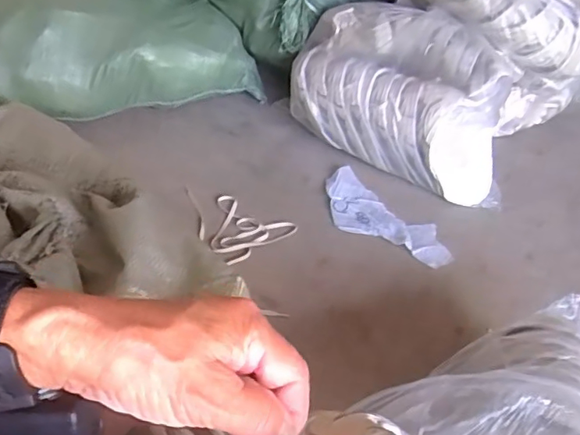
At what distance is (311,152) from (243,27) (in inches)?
15.72

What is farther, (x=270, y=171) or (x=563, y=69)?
(x=270, y=171)

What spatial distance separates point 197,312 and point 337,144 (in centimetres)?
91.7

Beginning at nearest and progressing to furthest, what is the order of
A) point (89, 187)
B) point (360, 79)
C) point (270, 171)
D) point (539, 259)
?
1. point (89, 187)
2. point (539, 259)
3. point (360, 79)
4. point (270, 171)

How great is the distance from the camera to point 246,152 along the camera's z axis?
3.839 feet

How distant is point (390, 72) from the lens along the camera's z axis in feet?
3.29

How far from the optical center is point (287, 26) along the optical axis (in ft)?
3.73

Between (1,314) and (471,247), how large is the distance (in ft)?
2.73

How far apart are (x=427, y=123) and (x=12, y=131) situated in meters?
0.69

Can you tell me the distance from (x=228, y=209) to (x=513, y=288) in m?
0.53

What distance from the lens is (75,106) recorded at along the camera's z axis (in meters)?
1.12

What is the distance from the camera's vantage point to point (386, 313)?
86.3cm

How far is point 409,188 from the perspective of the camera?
3.462 feet

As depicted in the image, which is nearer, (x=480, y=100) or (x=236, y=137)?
(x=480, y=100)

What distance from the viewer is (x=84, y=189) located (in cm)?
74.5

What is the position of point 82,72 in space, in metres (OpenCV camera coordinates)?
(-0.433, -0.303, 1.109)

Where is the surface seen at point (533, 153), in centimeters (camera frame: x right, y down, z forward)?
(55.0, -14.5, 115.7)

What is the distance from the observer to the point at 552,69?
37.06 inches

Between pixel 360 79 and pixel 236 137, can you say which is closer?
pixel 360 79

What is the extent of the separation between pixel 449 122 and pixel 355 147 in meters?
0.22

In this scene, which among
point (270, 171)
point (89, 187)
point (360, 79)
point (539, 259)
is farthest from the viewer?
point (270, 171)

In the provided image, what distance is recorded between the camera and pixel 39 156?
798 mm

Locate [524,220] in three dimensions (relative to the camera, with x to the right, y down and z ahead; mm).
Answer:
(440, 5, 963)
